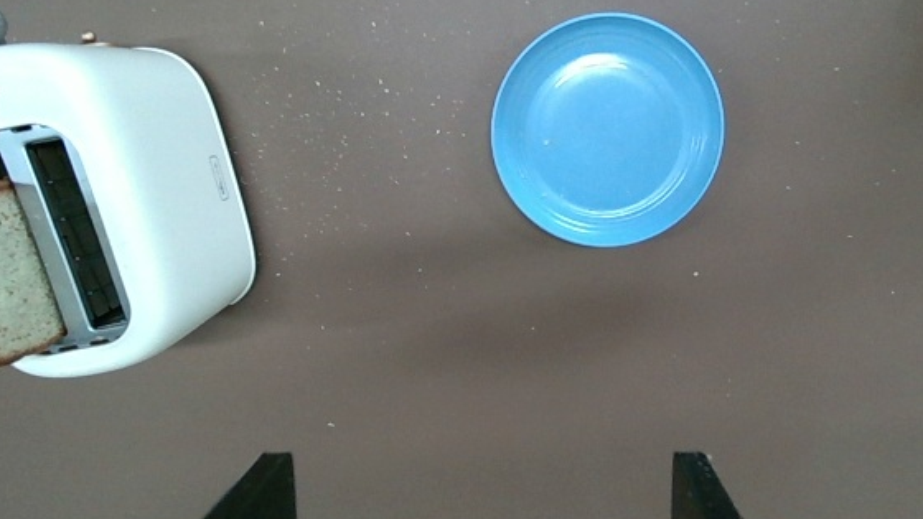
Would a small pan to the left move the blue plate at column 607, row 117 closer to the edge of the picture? Yes.
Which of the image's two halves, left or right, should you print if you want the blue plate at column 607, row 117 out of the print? Left.
